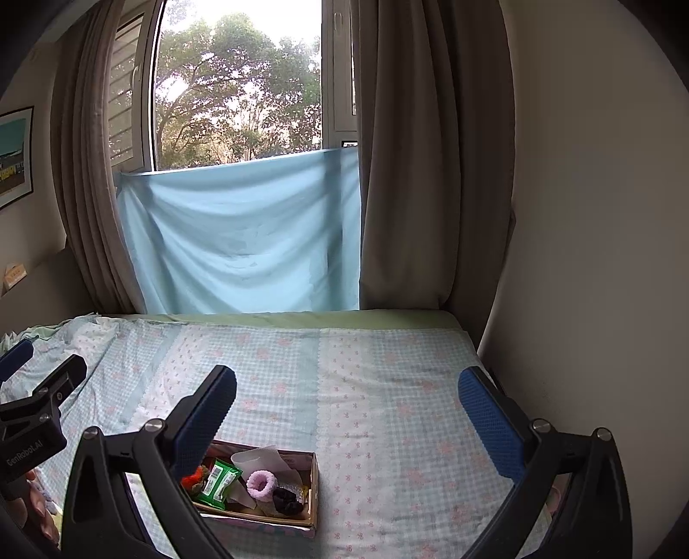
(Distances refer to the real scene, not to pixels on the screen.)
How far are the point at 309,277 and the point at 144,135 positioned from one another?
115.8 centimetres

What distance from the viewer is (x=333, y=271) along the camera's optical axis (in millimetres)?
1184

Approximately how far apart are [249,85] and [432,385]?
1.350 meters

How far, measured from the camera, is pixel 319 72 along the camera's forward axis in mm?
816

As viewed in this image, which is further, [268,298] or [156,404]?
[268,298]

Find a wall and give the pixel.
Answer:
(603,258)

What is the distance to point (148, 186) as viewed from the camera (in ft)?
2.994

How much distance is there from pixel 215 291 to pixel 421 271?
941 millimetres

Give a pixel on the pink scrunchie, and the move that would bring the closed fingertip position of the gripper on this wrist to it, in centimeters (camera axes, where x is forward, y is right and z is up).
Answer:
[261, 482], offset (29.4, -17.5, -35.5)

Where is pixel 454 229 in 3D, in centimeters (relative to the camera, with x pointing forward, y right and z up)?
(84.8, 38.1, 22.1)

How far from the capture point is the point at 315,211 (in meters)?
1.038

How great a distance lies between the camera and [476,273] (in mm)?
911

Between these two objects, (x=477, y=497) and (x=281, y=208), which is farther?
(x=281, y=208)

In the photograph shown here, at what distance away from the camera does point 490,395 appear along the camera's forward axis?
8.8 centimetres

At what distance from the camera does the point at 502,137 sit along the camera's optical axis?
25.31 inches

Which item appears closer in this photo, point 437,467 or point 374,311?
point 437,467

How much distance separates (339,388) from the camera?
705 millimetres

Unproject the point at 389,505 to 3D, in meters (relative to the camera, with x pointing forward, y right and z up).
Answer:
(0.415, 0.092, -0.443)

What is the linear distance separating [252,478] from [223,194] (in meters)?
1.024
